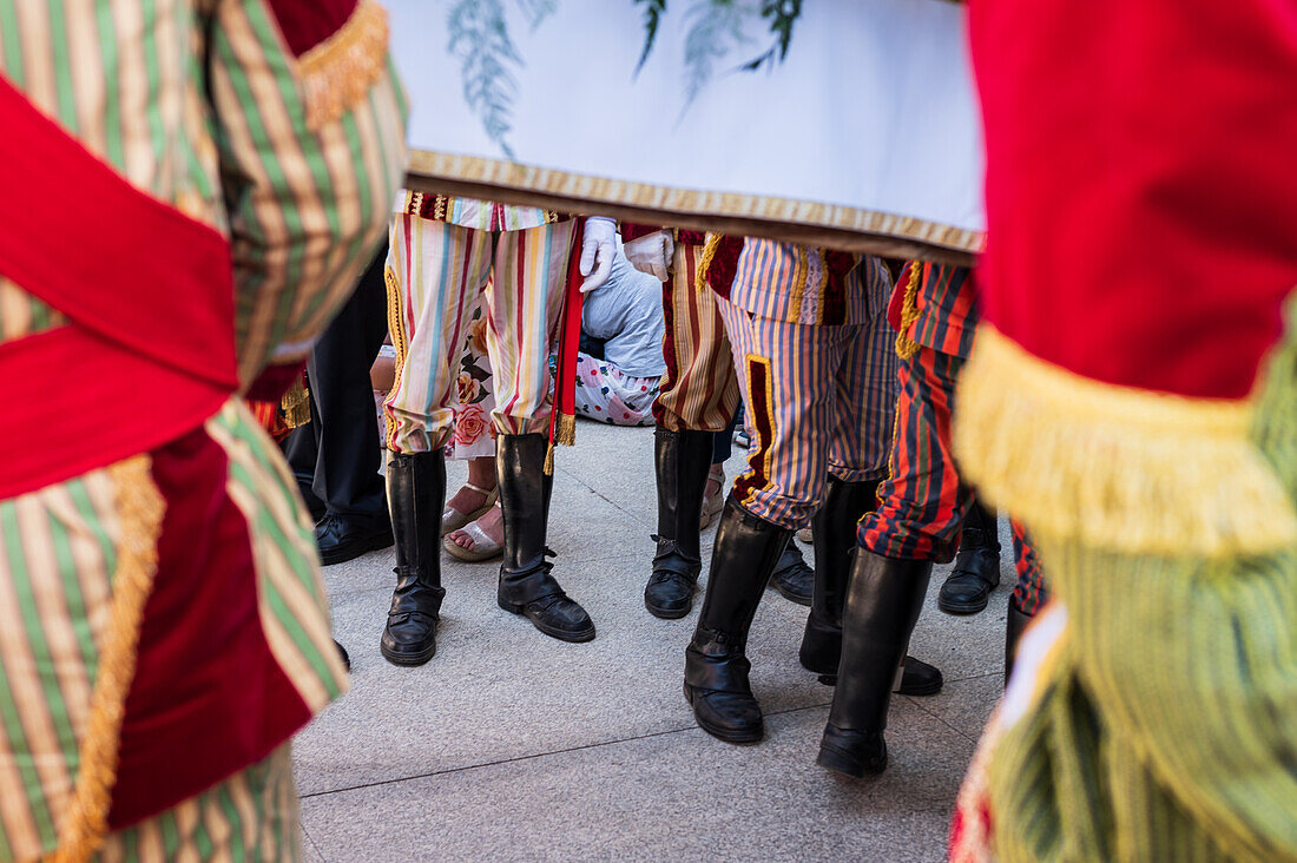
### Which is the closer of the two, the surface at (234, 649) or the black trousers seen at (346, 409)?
the surface at (234, 649)

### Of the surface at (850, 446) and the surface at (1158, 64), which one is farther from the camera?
the surface at (850, 446)

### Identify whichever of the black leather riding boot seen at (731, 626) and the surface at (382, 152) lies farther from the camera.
the black leather riding boot seen at (731, 626)

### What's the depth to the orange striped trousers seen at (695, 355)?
11.6 feet

